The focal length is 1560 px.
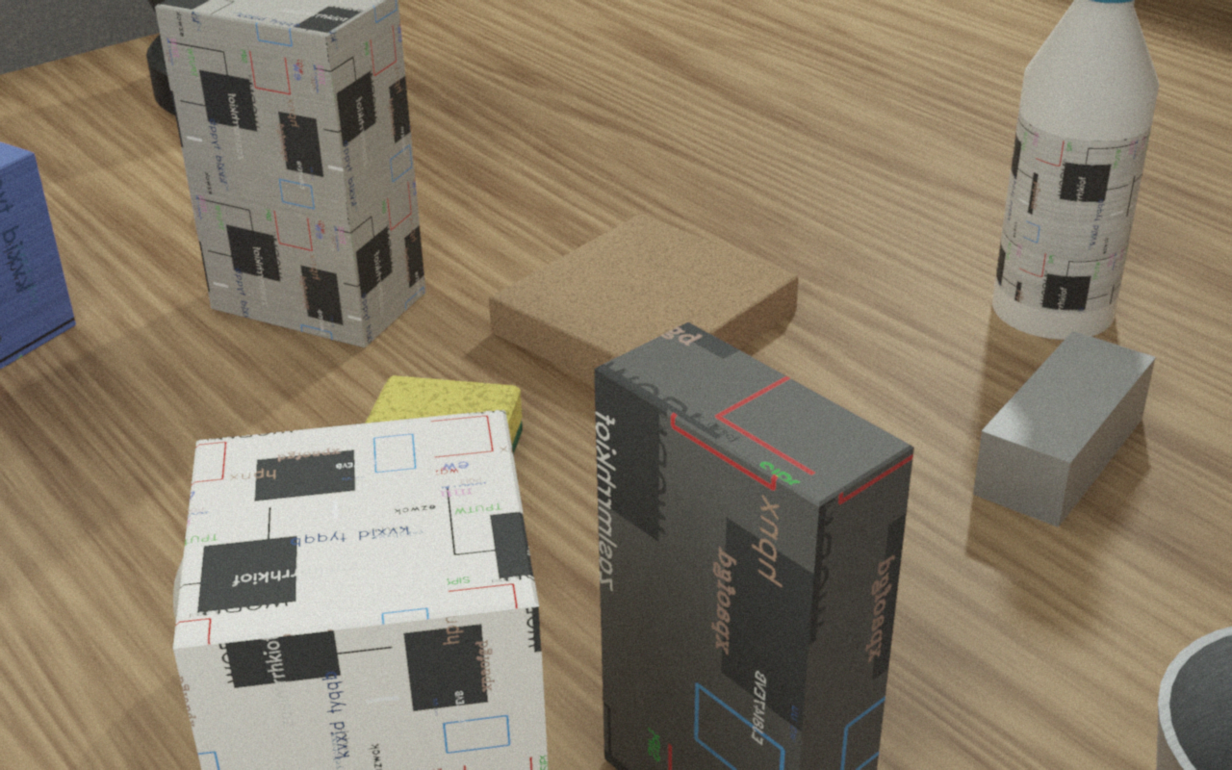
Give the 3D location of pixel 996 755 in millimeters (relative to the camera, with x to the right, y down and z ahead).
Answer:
(134, 130, 547)

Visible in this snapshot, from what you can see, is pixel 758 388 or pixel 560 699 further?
pixel 560 699

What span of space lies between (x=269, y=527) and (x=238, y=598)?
2.2 centimetres

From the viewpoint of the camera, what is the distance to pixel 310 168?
0.73 metres

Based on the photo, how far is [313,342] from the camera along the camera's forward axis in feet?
2.55

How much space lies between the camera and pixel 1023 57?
107.0 cm

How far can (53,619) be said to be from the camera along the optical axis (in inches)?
24.08

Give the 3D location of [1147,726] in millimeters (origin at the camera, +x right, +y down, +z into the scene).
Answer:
(190, 122, 557)

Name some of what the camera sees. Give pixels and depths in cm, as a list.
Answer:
- box (639, 295): 76.8 cm

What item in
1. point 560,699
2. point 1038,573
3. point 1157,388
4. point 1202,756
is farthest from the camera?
point 1157,388

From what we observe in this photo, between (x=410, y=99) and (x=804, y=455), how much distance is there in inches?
26.29

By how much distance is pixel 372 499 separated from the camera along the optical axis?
33.9 cm

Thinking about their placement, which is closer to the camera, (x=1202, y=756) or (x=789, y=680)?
(x=789, y=680)

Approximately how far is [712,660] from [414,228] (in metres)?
0.38

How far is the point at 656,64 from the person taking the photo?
1067 mm

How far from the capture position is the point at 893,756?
0.55m

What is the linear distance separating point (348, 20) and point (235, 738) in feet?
1.47

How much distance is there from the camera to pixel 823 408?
0.43m
